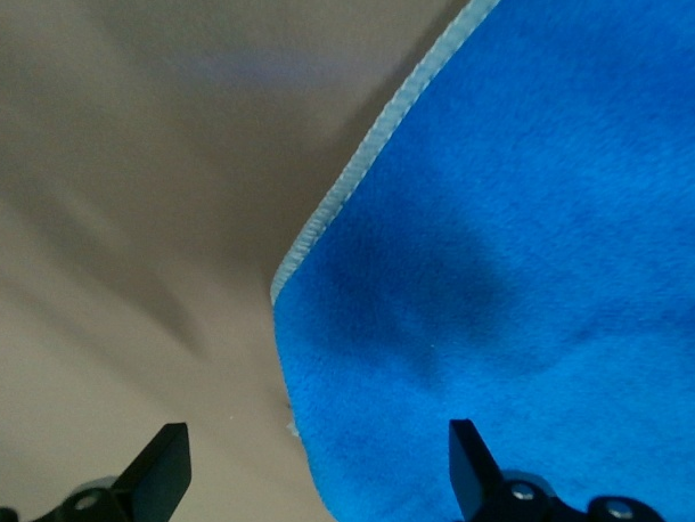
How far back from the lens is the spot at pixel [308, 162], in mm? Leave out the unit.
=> 133
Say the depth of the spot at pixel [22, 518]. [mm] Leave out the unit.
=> 271
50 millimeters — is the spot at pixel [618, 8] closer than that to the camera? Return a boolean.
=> false
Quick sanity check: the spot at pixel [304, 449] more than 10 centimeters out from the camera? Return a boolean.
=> true
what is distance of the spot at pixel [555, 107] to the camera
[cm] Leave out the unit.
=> 11.1
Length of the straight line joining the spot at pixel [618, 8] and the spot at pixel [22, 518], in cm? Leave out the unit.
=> 38.2
